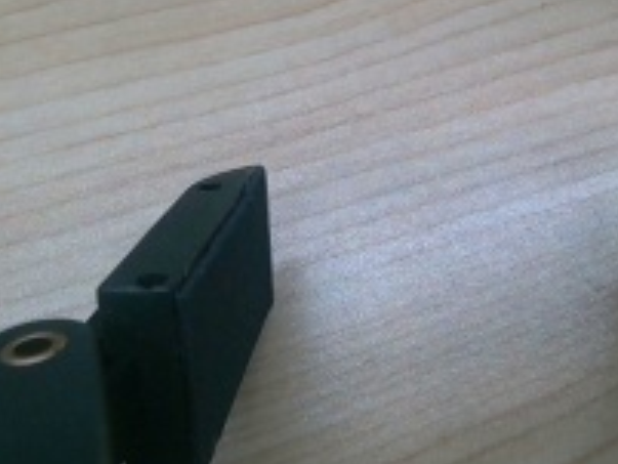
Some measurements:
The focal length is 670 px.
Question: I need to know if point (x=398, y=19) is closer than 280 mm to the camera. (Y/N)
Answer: Y

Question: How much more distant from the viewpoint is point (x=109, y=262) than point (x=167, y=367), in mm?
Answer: 49 mm

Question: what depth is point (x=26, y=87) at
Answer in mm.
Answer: 135 mm

